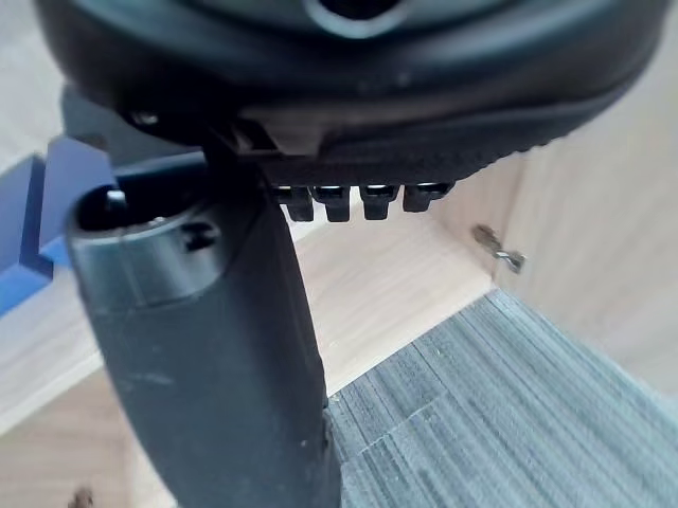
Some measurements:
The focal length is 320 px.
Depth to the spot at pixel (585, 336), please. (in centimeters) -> Approximately 53.1 cm
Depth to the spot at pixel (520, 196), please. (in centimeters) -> Approximately 41.1 cm
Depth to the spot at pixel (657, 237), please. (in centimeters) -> Approximately 30.4 cm
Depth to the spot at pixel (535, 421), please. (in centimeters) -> Approximately 54.3 cm
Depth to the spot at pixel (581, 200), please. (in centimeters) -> Approximately 34.2 cm
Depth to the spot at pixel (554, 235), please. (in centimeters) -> Approximately 41.3 cm
